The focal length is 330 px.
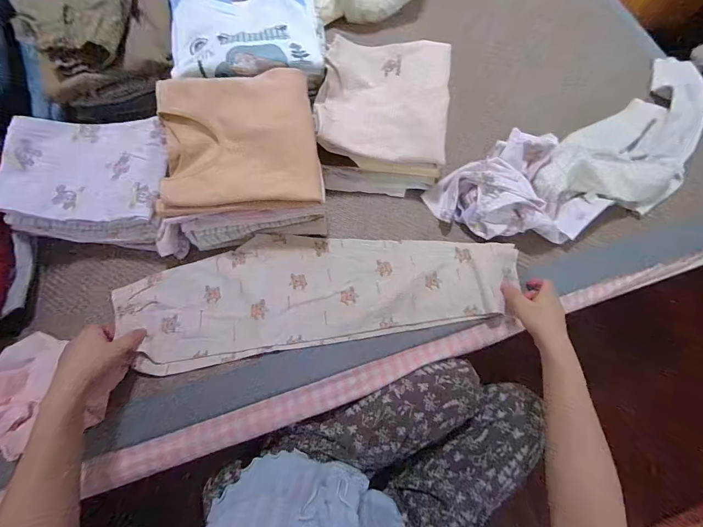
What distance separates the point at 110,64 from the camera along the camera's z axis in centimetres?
57.2

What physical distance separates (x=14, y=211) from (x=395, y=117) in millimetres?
605

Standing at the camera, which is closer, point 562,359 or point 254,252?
point 562,359

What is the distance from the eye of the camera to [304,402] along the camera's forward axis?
0.505 m

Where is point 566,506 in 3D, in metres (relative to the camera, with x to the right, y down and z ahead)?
(0.233, 0.264, 0.357)

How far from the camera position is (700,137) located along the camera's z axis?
0.623m

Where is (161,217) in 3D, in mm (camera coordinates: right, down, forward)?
(-287, -70, 496)

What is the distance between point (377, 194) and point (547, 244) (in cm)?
30.9

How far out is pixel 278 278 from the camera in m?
0.542

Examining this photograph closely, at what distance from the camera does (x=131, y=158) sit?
523mm

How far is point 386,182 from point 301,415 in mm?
415

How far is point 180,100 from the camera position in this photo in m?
0.501

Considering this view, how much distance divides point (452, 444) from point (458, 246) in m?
0.323

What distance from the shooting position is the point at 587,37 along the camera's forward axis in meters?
0.801

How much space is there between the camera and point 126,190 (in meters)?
0.500

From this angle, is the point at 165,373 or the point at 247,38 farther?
the point at 247,38

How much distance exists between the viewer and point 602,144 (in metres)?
0.607

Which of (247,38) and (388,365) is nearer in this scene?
(388,365)

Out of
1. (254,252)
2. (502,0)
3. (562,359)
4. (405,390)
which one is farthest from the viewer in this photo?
(502,0)

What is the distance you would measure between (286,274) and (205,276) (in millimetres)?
133

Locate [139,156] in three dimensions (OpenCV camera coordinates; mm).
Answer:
(-335, -170, 521)

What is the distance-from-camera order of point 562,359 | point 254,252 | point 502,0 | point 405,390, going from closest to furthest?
1. point 562,359
2. point 405,390
3. point 254,252
4. point 502,0

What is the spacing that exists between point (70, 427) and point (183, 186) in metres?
0.337
